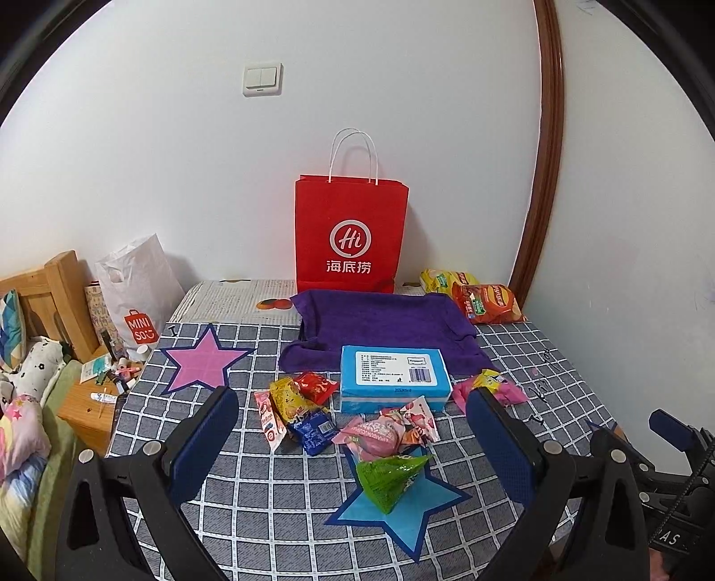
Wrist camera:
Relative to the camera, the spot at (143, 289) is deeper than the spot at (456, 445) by 166 millimetres.
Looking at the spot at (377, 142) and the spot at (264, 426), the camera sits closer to the spot at (264, 426).
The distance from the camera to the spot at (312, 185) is 482 millimetres.
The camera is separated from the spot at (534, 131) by 553 millimetres.
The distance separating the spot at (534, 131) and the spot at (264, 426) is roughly 980 millimetres.
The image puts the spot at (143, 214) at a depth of 542 millimetres.
